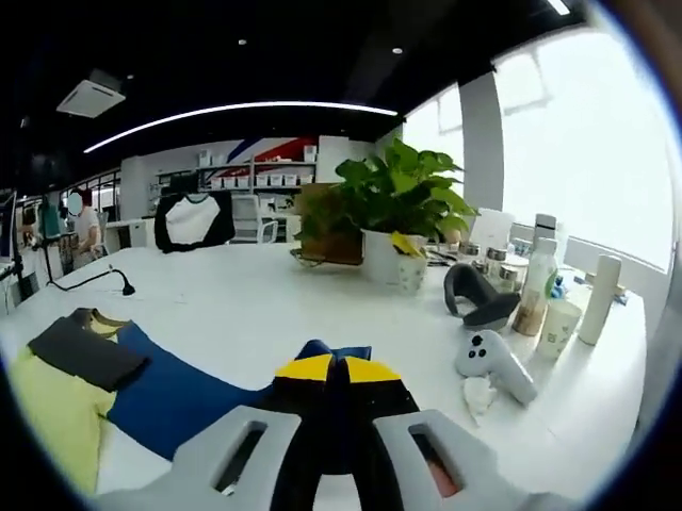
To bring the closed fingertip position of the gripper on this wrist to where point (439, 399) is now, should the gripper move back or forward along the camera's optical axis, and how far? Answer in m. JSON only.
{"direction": "forward", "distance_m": 0.065}

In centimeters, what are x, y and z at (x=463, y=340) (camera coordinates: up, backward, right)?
(-13.7, -30.2, 19.9)

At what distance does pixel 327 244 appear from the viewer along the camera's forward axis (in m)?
0.717

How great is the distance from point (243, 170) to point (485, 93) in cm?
487.7

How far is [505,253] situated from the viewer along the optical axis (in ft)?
1.368

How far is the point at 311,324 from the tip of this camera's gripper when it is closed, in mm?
245

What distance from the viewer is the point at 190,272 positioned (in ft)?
1.853

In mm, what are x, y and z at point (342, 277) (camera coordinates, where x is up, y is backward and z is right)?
(-60, -593, 10)

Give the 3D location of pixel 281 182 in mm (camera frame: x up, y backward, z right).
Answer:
(1587, -4668, -1251)

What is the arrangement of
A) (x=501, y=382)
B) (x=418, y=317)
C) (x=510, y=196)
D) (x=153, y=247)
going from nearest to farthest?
(x=501, y=382)
(x=418, y=317)
(x=153, y=247)
(x=510, y=196)

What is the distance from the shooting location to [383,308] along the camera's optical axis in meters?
0.419

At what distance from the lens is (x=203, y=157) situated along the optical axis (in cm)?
419.4

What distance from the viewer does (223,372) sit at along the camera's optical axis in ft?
0.735

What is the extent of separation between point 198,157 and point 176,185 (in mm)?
2024

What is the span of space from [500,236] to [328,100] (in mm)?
3742

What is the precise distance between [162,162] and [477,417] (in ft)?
22.177

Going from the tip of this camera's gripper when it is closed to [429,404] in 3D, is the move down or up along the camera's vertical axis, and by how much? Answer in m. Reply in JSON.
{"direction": "down", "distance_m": 0.106}

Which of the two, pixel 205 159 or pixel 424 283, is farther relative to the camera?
pixel 205 159

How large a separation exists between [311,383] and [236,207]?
8.375 feet

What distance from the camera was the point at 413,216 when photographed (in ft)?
1.606

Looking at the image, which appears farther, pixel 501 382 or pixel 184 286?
pixel 184 286

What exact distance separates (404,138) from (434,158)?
12.972ft

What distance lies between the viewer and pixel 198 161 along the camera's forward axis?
173.71 inches

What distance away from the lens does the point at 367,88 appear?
2.783 meters

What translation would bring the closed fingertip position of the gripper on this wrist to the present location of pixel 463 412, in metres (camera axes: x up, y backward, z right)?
(-0.113, -0.040, 0.121)

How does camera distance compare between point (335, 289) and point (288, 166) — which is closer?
point (335, 289)

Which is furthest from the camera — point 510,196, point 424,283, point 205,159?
point 205,159
